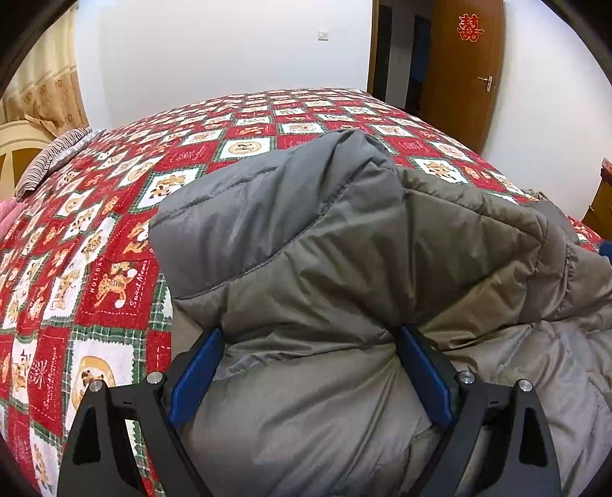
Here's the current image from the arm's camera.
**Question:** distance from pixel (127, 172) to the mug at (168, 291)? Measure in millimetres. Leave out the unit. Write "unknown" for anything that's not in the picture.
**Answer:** unknown

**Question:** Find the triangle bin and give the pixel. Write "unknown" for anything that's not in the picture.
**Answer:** unknown

**Question:** How far into the scene is the large grey padded jacket at (325, 237), counting from the camera? Measure in millimetres. Leave out the unit. Write "unknown" for anything that's not in the picture.
**Answer:** 87

